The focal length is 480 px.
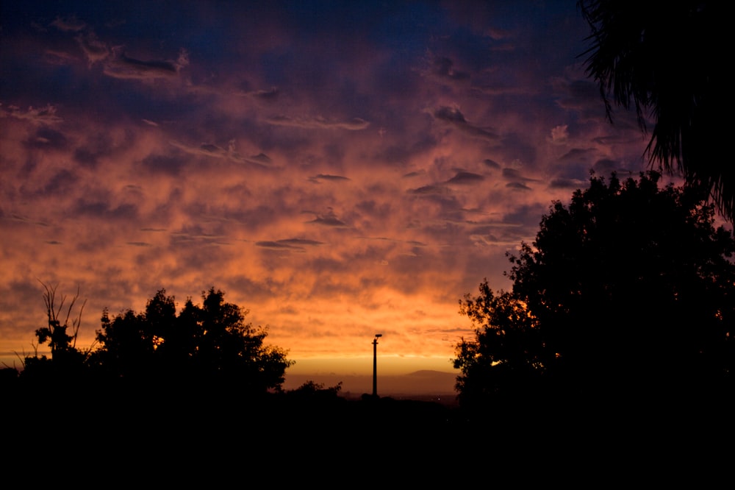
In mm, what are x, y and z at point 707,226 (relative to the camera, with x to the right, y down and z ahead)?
(14008, -742, 19859)

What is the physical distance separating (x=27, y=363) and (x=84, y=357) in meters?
5.81

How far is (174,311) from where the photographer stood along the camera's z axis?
43000mm

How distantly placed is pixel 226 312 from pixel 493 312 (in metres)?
28.4

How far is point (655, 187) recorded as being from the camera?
2056cm

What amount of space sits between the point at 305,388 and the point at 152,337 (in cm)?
2035

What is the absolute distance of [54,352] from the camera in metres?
25.1

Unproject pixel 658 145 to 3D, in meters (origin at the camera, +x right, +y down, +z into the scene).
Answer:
(2.56, -0.87, 4.23)

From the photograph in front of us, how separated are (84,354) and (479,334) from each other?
27.2 m

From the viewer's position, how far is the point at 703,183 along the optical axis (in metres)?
4.17

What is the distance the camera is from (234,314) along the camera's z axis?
4431cm

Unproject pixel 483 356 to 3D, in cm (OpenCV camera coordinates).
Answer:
(556, 531, 2300)

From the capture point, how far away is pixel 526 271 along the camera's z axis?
22.8 meters

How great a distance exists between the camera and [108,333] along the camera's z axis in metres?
42.2

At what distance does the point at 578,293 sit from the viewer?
20.4 m

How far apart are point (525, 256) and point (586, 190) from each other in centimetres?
399

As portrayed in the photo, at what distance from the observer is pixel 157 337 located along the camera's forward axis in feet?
139
